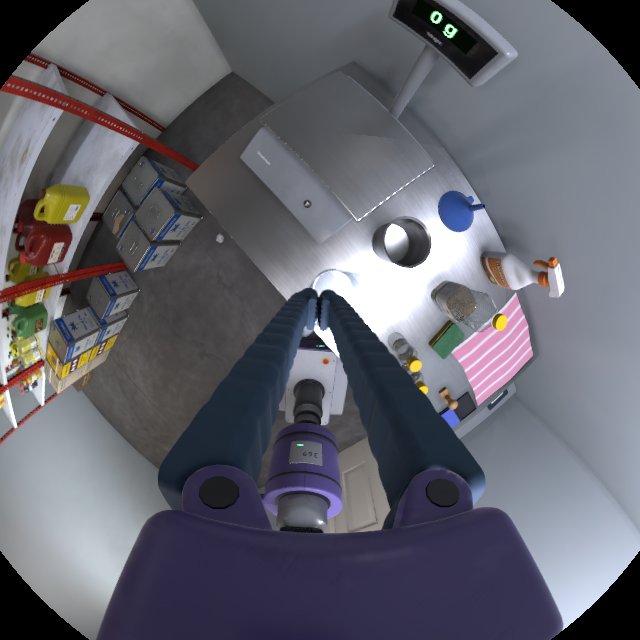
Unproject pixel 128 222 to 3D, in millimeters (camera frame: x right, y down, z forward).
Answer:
(-1159, -590, 1024)

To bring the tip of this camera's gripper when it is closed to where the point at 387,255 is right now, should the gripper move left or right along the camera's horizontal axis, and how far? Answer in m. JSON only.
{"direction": "right", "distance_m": 0.134}

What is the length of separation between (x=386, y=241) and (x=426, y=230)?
131mm

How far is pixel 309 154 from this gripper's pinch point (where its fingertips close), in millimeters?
326

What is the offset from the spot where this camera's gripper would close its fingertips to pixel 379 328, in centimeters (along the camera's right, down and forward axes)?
(15.9, 3.7, 30.8)

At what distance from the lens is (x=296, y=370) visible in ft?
4.54

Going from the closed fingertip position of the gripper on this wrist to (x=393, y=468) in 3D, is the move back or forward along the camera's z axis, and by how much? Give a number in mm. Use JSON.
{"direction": "back", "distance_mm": 232}

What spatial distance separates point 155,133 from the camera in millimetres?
1065

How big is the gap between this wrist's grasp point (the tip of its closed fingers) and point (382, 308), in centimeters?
33.4

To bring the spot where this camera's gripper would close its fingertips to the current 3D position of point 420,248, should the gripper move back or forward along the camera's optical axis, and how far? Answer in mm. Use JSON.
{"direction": "forward", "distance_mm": 172}

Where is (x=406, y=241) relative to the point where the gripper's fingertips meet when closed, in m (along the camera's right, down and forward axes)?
(0.218, -0.180, 0.239)

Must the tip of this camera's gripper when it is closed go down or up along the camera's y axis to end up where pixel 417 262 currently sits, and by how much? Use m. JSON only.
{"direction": "up", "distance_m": 0.103}

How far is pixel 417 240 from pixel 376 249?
98mm

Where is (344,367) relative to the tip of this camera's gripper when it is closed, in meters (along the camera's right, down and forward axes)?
(0.021, 0.050, -0.132)

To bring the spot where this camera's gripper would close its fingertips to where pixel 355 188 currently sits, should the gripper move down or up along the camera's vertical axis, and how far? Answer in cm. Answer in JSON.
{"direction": "up", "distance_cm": 24.3}

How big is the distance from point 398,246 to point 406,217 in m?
0.13

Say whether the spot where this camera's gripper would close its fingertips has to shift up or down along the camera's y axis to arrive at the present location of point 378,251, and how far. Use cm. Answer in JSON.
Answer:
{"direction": "up", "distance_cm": 13.8}

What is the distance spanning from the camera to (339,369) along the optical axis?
1.50 metres

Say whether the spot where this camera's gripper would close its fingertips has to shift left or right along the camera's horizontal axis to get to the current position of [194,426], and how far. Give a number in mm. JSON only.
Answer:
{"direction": "left", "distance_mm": 38}

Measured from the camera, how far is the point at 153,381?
170.2cm
